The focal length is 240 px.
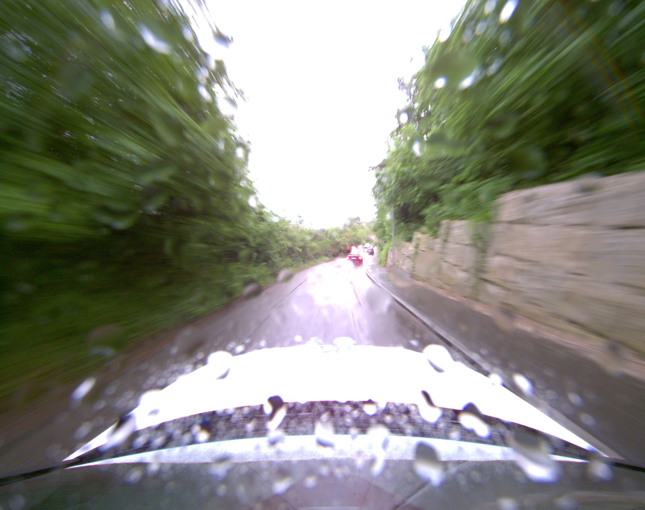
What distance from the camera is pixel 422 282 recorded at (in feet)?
32.1

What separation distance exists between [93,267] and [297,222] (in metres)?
22.9

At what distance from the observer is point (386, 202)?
48.7 ft

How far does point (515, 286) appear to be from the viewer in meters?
4.84

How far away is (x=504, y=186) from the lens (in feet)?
24.7

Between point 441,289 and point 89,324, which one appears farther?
point 441,289

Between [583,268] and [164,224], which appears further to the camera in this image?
[164,224]

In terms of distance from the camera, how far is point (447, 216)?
8.64m

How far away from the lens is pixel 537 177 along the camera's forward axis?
685 centimetres

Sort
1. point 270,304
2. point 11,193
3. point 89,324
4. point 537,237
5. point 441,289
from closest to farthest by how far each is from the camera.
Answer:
point 11,193
point 89,324
point 537,237
point 270,304
point 441,289

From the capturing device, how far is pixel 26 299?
2963 mm

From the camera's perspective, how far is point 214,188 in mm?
5418

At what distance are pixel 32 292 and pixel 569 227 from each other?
7.71 m

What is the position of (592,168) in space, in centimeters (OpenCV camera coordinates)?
(626, -198, 570)

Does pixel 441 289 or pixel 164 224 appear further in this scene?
pixel 441 289

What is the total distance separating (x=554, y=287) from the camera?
13.2 feet

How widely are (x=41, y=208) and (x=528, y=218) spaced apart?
7141 mm

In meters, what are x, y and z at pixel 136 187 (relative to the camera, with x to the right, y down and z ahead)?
(-2.50, -0.85, 3.17)

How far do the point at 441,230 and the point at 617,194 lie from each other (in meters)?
5.48

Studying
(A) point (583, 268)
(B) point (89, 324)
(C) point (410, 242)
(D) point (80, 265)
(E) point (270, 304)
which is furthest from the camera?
(C) point (410, 242)

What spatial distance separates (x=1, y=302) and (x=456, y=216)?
9742 mm

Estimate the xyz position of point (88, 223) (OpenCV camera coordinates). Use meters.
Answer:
(-3.02, -0.37, 3.06)

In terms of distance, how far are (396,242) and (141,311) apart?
45.0ft
